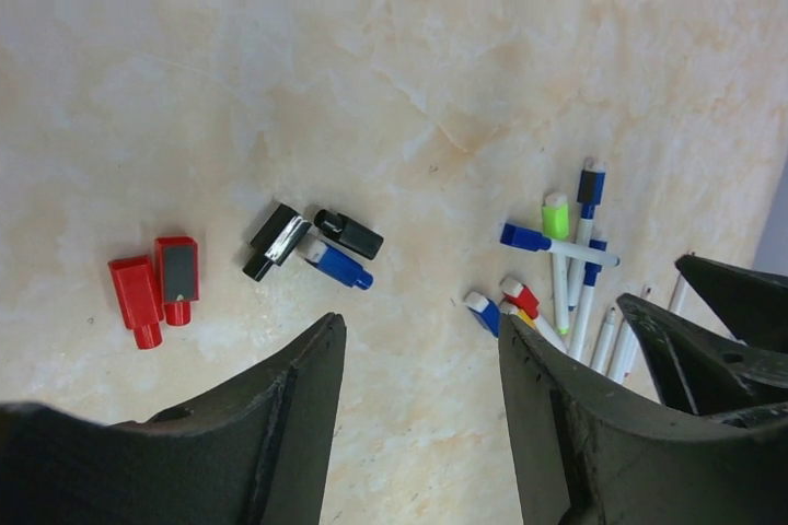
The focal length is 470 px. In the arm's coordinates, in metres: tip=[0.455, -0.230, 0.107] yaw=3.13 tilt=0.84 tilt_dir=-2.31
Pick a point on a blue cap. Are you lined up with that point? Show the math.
Blue cap: at (336, 265)
Going straight down, the gripper lands at: (315, 267)
Error right in the picture ≈ 0.009 m
Error up in the picture ≈ -0.001 m
Picture right, in the arm's axes = (cos(yaw), sin(yaw)) = (cos(3.13), sin(3.13)) = (-1.000, 0.012)
Picture up, in the arm's axes = (-sin(yaw), cos(yaw)) = (-0.012, -1.000)
Move = error right × picture right + error up × picture up = 0.009 × (-1.000, 0.012) + (-0.001) × (-0.012, -1.000) = (-0.009, 0.001) m
Goal = tip + move = (0.455, -0.230) + (-0.009, 0.001) = (0.446, -0.229) m
Distance to move = √((-0.009)² + 0.001²) = 0.009 m
Lined up (within 0.02 m)? 0.009 < 0.02, so yes
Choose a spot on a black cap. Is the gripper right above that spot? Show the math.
Black cap: at (336, 224)
Going straight down, the gripper lands at: (315, 267)
Error right in the picture ≈ 0.011 m
Error up in the picture ≈ 0.017 m
Picture right, in the arm's axes = (cos(yaw), sin(yaw)) = (cos(3.13), sin(3.13)) = (-1.000, 0.012)
Picture up, in the arm's axes = (-sin(yaw), cos(yaw)) = (-0.012, -1.000)
Move = error right × picture right + error up × picture up = 0.011 × (-1.000, 0.012) + 0.017 × (-0.012, -1.000) = (-0.011, -0.017) m
Goal = tip + move = (0.455, -0.230) + (-0.011, -0.017) = (0.444, -0.247) m
Distance to move = √((-0.011)² + (-0.017)²) = 0.02025 m
Lined up (within 0.02 m)? 0.02025 ≥ 0.02, so no
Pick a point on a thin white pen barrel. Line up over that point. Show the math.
Thin white pen barrel: at (584, 224)
Going straight down, the gripper lands at: (315, 267)
Error right in the picture ≈ 0.206 m
Error up in the picture ≈ -0.006 m, after correcting for the viewing angle (in raw pixels, the point is above the landing spot)
Picture right, in the arm's axes = (cos(yaw), sin(yaw)) = (cos(3.13), sin(3.13)) = (-1.000, 0.012)
Picture up, in the arm's axes = (-sin(yaw), cos(yaw)) = (-0.012, -1.000)
Move = error right × picture right + error up × picture up = 0.206 × (-1.000, 0.012) + (-0.006) × (-0.012, -1.000) = (-0.206, 0.008) m
Goal = tip + move = (0.455, -0.230) + (-0.206, 0.008) = (0.249, -0.222) m
Distance to move = √((-0.206)² + 0.008²) = 0.206 m
Lined up already (within 0.02 m)? 0.206 ≥ 0.02, so no
